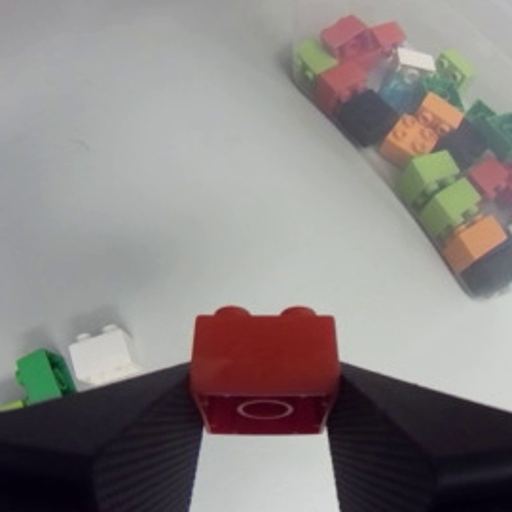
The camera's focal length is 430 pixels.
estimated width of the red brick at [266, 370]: 32 mm.
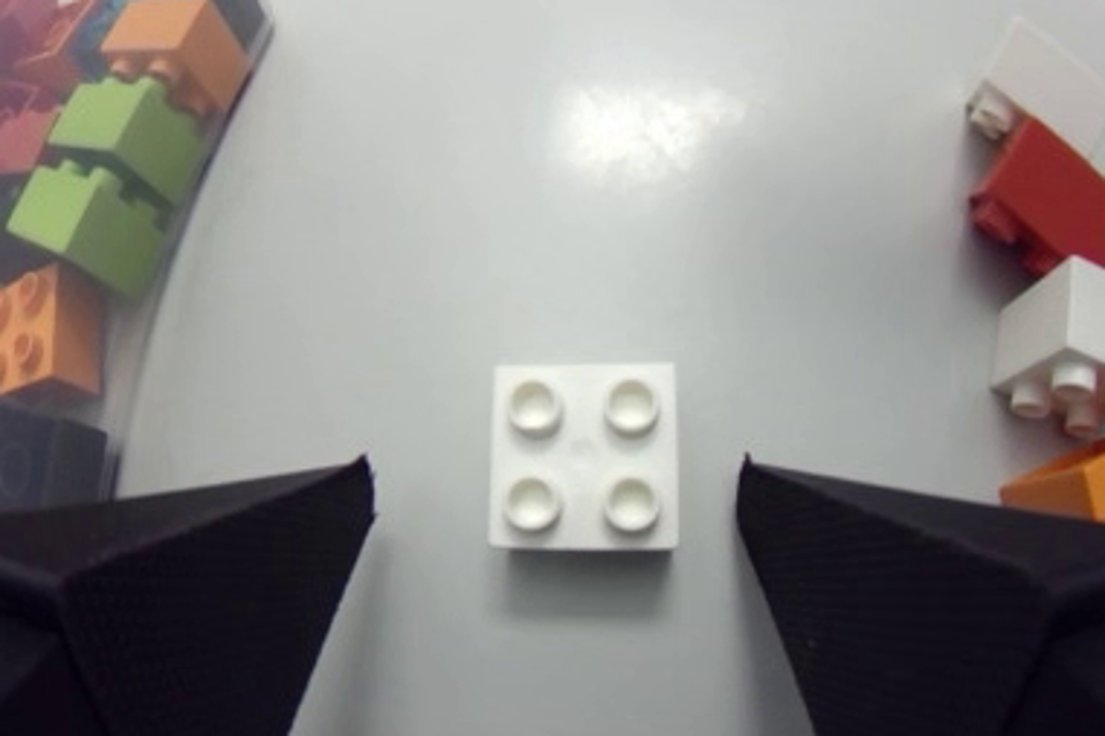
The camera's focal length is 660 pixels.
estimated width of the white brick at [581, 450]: 31 mm.
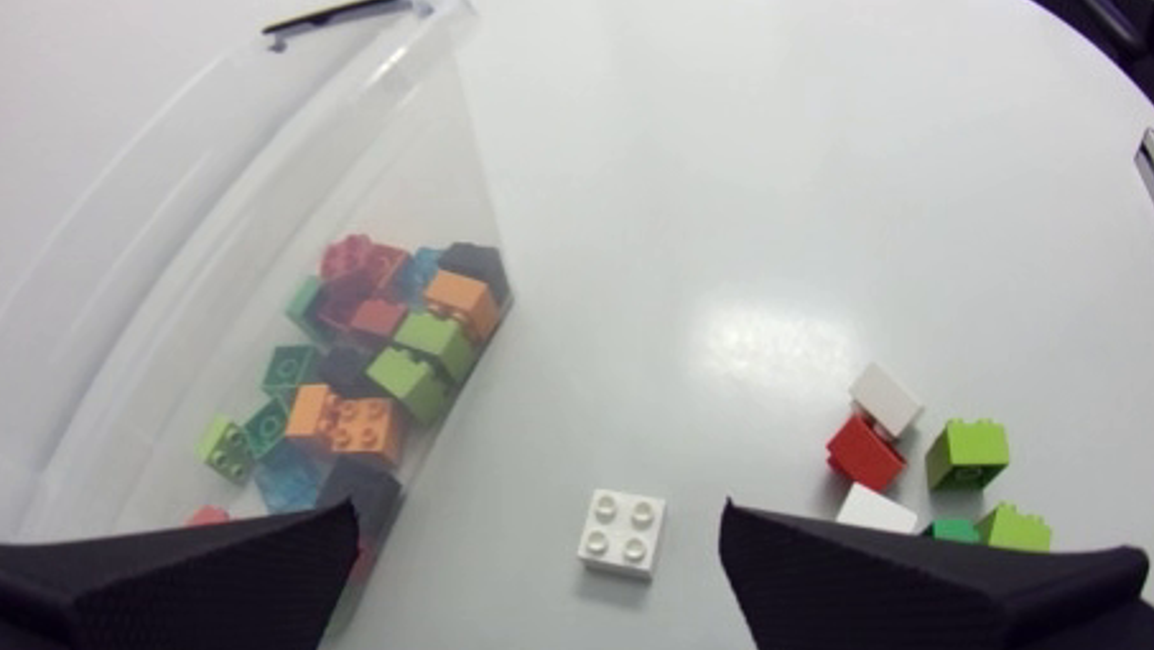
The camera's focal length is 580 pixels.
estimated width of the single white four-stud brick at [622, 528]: 31 mm.
